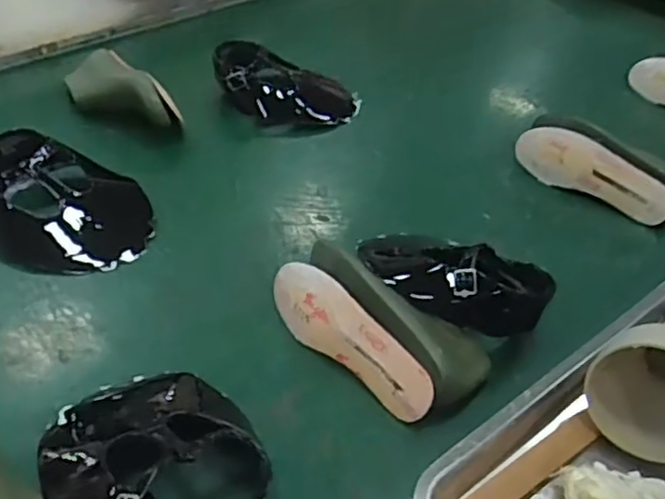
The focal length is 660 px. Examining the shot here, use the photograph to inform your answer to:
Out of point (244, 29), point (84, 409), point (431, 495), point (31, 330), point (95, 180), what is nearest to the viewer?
point (431, 495)

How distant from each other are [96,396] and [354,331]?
216mm

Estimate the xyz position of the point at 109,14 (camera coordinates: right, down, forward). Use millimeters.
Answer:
(-338, -358, 1026)

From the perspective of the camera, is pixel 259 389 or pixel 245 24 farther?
pixel 245 24

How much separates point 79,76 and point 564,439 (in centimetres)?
72.8

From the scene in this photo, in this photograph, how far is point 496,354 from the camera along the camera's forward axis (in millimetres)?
602

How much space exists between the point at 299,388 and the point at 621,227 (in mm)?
435

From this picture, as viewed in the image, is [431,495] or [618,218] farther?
[618,218]

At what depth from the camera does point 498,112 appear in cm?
97.7

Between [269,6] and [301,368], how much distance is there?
0.814 metres

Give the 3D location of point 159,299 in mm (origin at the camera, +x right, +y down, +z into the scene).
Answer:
(-163, 48, 631)

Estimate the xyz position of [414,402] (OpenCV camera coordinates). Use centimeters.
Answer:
(6.6, 12.3, 53.0)

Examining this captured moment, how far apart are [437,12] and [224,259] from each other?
0.822 metres

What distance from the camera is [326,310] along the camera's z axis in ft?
1.889

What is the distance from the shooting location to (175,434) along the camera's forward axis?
1.541 ft

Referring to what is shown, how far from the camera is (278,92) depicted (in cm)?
88.7

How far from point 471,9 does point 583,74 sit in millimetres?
320

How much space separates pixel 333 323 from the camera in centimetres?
57.2

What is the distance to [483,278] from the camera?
581 mm

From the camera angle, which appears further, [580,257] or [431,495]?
[580,257]

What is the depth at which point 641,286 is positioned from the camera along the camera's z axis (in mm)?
670

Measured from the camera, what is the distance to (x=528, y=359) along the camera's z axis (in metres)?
0.600

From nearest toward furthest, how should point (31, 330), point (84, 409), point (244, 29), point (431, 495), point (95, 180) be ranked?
point (431, 495) < point (84, 409) < point (31, 330) < point (95, 180) < point (244, 29)
